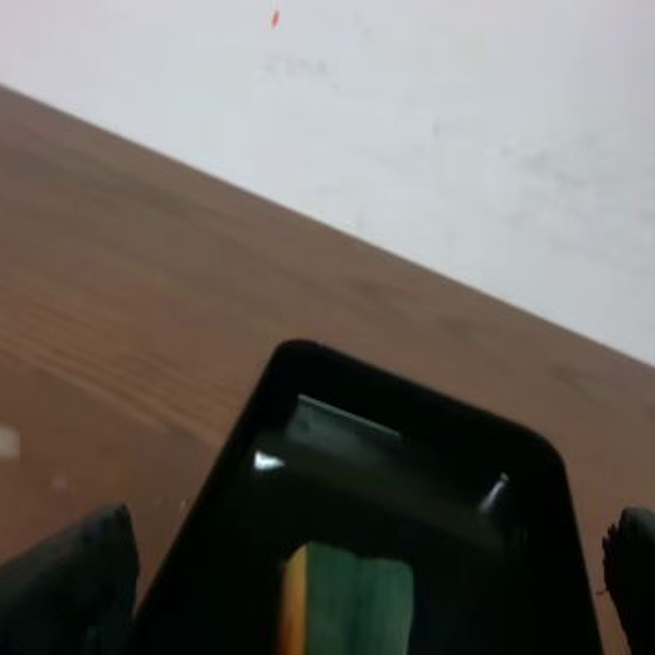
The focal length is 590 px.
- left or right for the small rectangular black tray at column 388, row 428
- Right, that's it.
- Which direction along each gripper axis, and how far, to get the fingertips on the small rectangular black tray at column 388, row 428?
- It's 1.1 cm right, 14.8 cm down and 23.6 cm forward in the gripper's frame.
